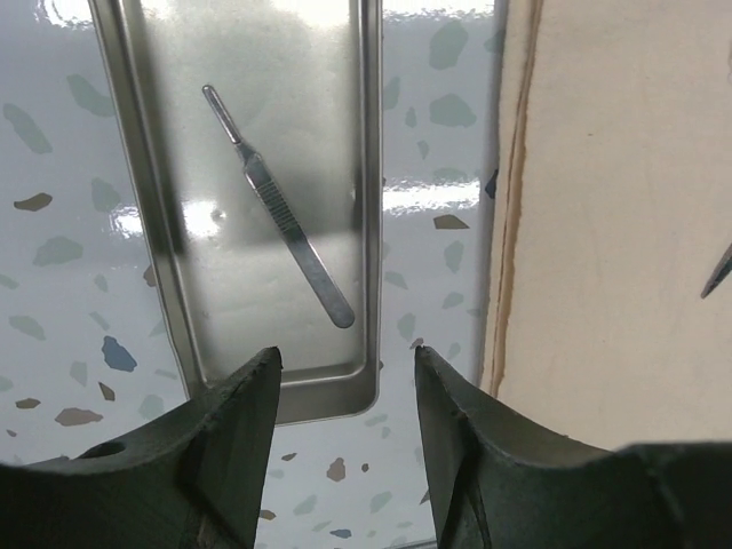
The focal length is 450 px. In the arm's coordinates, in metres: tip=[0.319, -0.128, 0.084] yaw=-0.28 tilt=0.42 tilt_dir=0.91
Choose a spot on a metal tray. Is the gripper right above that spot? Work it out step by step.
Metal tray: at (293, 68)
Going straight down, the gripper lands at: (329, 265)
Error right in the image ≈ -0.012 m
Error up in the image ≈ 0.085 m
Image right, in the arm's axes = (cos(yaw), sin(yaw)) = (cos(-0.28), sin(-0.28)) = (0.961, -0.276)
Image up, in the arm's axes = (-sin(yaw), cos(yaw)) = (0.276, 0.961)
Move = error right * image right + error up * image up = -0.012 * (0.961, -0.276) + 0.085 * (0.276, 0.961) = (0.012, 0.085) m
Target = tip + move = (0.319, -0.128) + (0.012, 0.085) = (0.331, -0.043) m
Distance to move = sqrt(0.012^2 + 0.085^2) = 0.086 m
Lined up (within 0.02 m)? 0.086 >= 0.02, so no
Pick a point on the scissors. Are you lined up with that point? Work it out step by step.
Scissors: at (715, 279)
Going straight down, the gripper lands at: (329, 265)
Error right in the image ≈ 0.223 m
Error up in the image ≈ -0.024 m
Image right, in the arm's axes = (cos(yaw), sin(yaw)) = (cos(-0.28), sin(-0.28)) = (0.961, -0.276)
Image up, in the arm's axes = (-sin(yaw), cos(yaw)) = (0.276, 0.961)
Move = error right * image right + error up * image up = 0.223 * (0.961, -0.276) + (-0.024) * (0.276, 0.961) = (0.208, -0.085) m
Target = tip + move = (0.319, -0.128) + (0.208, -0.085) = (0.527, -0.213) m
Distance to move = sqrt(0.208^2 + (-0.085)^2) = 0.225 m
Lined up (within 0.02 m)? 0.225 >= 0.02, so no
